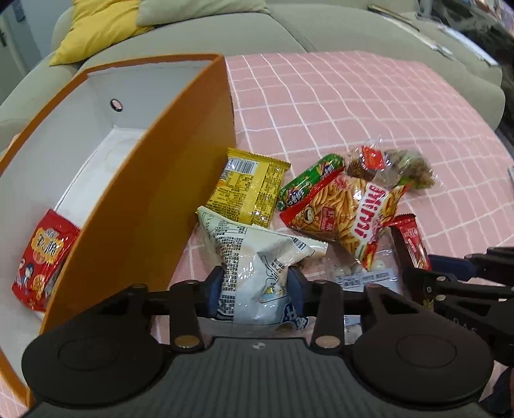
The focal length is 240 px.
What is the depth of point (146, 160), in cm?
12.5
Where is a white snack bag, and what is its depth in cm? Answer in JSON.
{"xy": [253, 257], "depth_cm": 13.5}
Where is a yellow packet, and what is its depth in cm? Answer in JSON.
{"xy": [249, 186], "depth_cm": 21.7}
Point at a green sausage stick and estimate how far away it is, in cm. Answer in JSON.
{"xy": [308, 179], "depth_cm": 21.5}
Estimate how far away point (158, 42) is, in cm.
47.6
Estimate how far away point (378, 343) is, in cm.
5.5
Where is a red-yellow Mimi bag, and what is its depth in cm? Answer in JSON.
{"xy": [350, 209], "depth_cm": 16.5}
